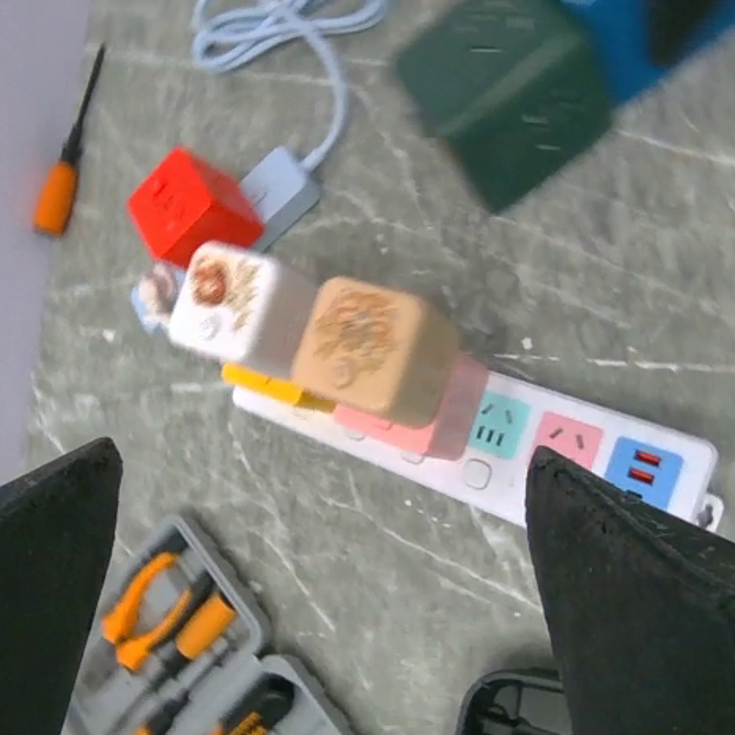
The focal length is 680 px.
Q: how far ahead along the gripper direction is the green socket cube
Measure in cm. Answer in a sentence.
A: The fingertips would draw level with the green socket cube after a forward move of 14.3 cm.
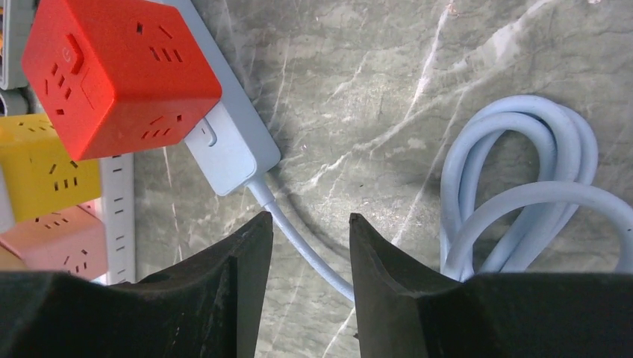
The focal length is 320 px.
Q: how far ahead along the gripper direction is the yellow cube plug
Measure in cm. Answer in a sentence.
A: The fingertips would draw level with the yellow cube plug after a forward move of 6.3 cm.
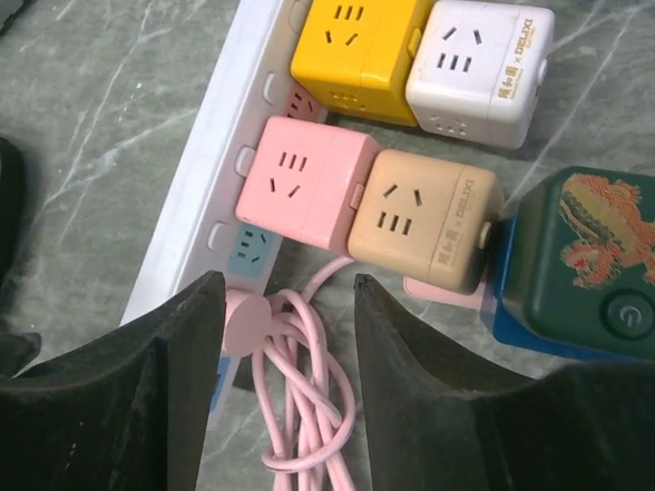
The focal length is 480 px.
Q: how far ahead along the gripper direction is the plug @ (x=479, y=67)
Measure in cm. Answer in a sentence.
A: The fingertips would draw level with the plug @ (x=479, y=67) after a forward move of 11.9 cm.
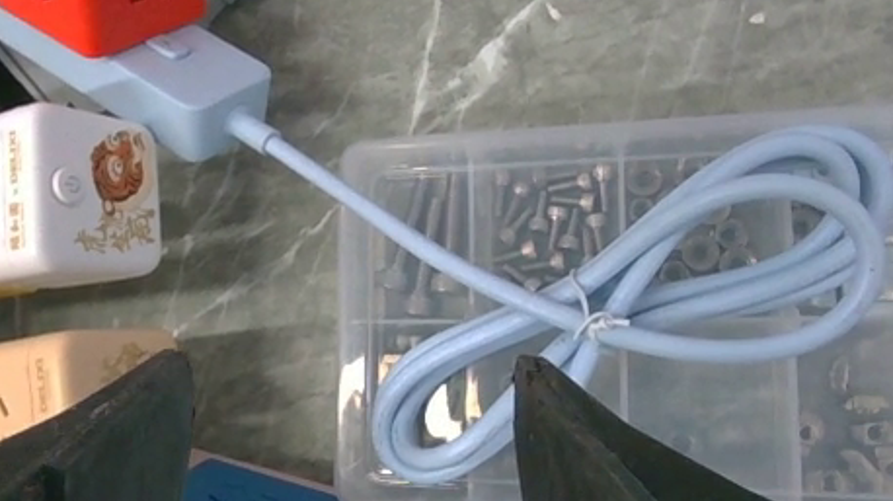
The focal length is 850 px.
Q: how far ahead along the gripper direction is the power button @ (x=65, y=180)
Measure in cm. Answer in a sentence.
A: The fingertips would draw level with the power button @ (x=65, y=180) after a forward move of 11.7 cm.
